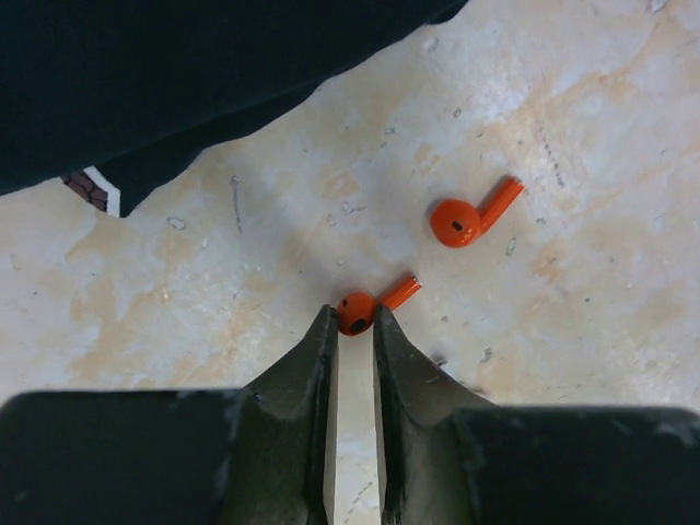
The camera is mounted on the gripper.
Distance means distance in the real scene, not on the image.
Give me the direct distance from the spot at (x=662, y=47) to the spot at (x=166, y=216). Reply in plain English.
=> As the crow flies, the spot at (x=662, y=47) to the spot at (x=166, y=216) is 6.6 inches.
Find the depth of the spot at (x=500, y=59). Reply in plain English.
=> Seen from the camera, the spot at (x=500, y=59) lies at a depth of 5.2 inches.
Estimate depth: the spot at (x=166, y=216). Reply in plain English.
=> In this image, the depth of the spot at (x=166, y=216) is roughly 5.7 inches.
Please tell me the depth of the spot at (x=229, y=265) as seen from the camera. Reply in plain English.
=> From where the picture was taken, the spot at (x=229, y=265) is about 5.9 inches away.
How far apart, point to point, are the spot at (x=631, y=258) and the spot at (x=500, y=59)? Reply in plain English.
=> The estimated distance from the spot at (x=500, y=59) to the spot at (x=631, y=258) is 3.3 inches.
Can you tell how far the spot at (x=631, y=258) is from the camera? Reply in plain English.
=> The distance between the lens and the spot at (x=631, y=258) is 5.9 inches.
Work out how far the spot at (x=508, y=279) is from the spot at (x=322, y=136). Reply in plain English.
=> As the crow flies, the spot at (x=508, y=279) to the spot at (x=322, y=136) is 3.2 inches.
